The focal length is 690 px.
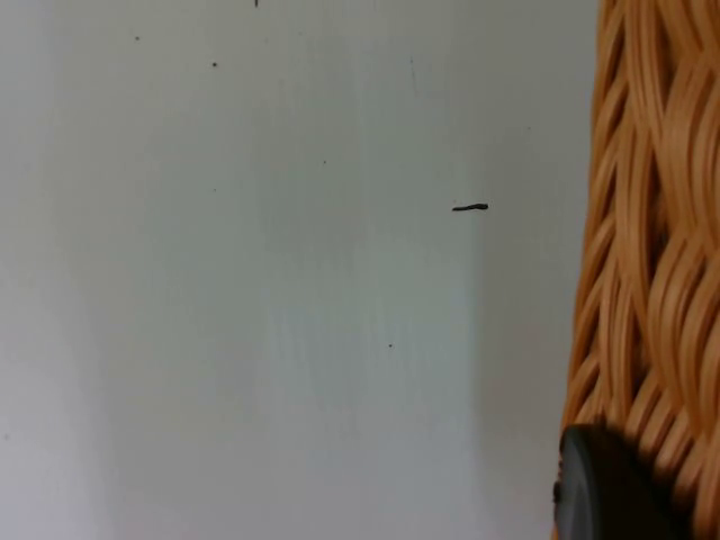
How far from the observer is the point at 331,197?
0.736 ft

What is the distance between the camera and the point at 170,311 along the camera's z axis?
0.212 metres

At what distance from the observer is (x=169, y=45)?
199 mm

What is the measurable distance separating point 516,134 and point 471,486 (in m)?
0.133

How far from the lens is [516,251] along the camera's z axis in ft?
0.832

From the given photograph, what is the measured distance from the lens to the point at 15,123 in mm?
188

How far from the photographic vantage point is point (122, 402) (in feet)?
0.694

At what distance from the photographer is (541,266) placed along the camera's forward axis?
10.18 inches

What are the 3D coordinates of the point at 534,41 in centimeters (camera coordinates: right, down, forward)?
(5.8, -8.2, 23.7)

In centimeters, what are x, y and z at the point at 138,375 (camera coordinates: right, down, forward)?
(-6.9, 2.8, 21.2)

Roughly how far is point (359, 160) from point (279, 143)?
2.7cm

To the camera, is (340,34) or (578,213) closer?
(340,34)

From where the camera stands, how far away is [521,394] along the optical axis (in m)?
0.266

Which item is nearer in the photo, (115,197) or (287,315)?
(115,197)

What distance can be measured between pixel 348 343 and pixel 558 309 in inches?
3.38

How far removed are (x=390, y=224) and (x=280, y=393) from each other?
0.068 m

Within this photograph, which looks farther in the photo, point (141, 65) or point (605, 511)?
point (141, 65)

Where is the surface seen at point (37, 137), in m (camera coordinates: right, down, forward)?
(-0.090, -0.040, 0.191)

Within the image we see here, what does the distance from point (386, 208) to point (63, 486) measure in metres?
0.133

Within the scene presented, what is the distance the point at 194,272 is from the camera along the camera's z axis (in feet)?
0.697

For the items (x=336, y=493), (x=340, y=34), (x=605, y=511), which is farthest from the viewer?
(x=336, y=493)

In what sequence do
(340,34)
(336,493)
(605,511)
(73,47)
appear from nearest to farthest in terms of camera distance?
(605,511) → (73,47) → (340,34) → (336,493)

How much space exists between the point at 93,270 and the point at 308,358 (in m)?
0.073
